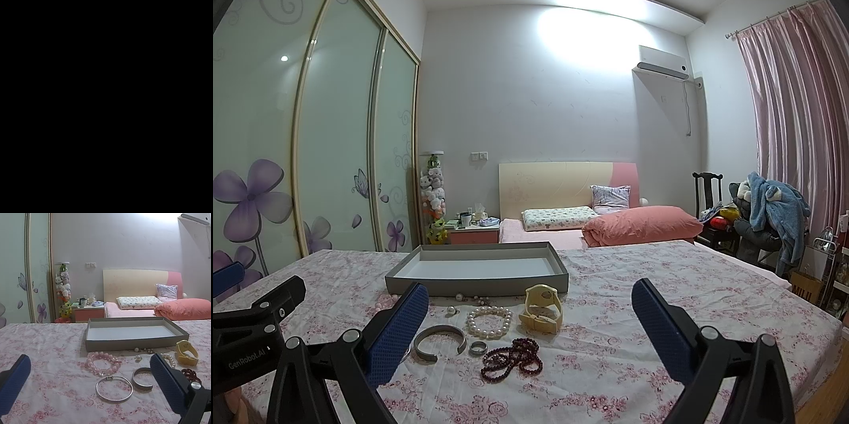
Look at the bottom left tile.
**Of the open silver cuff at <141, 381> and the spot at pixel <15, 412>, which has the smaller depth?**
The spot at pixel <15, 412>

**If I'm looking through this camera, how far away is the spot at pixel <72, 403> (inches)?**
8.4 inches

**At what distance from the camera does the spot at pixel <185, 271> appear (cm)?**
238.1 centimetres

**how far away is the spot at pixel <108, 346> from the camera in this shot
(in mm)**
389 millimetres

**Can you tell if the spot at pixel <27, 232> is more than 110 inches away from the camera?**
Nope

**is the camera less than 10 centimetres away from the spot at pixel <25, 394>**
Nope

